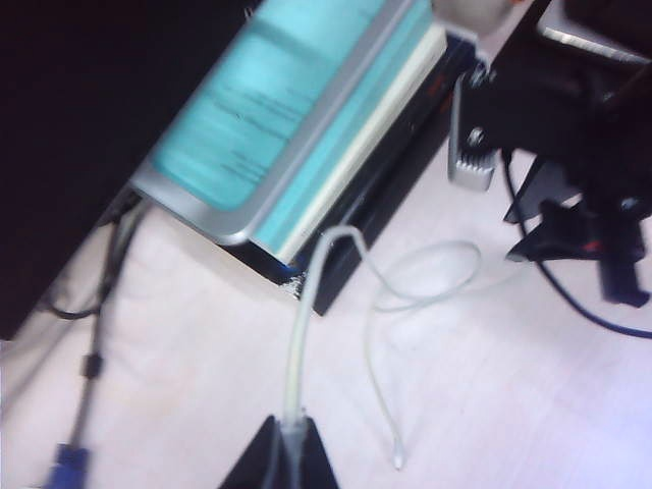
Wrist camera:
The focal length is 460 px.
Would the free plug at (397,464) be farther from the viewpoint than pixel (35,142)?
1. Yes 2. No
1
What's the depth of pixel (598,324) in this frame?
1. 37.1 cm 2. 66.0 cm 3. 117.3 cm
1
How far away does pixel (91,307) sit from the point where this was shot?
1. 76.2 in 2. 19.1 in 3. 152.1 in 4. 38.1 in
2
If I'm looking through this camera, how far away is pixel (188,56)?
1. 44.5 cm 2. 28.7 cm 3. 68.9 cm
2
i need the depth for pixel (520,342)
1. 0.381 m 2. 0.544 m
1
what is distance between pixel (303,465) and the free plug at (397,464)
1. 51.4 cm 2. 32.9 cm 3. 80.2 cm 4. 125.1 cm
2
